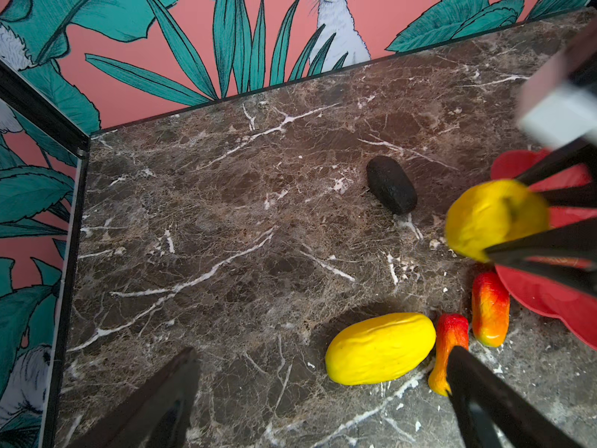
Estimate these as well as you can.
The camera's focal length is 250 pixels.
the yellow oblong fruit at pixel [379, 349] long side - 4.8 inches
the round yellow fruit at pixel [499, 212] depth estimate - 7.0 inches
